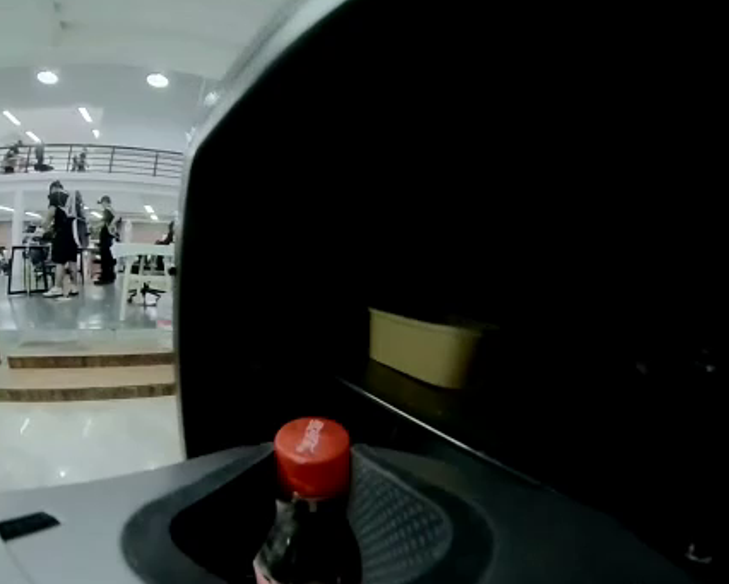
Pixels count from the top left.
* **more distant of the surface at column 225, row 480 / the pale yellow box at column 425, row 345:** pale yellow box at column 425, row 345
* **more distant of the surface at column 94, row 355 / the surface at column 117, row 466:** surface at column 94, row 355
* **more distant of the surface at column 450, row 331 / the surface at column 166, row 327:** surface at column 166, row 327
